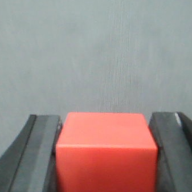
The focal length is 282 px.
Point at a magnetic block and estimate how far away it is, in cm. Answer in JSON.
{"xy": [105, 157], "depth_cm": 8.9}
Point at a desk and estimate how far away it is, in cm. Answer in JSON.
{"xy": [63, 14], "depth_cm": 44.0}
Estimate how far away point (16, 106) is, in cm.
34.4
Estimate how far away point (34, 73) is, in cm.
37.3
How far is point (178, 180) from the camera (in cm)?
7.7
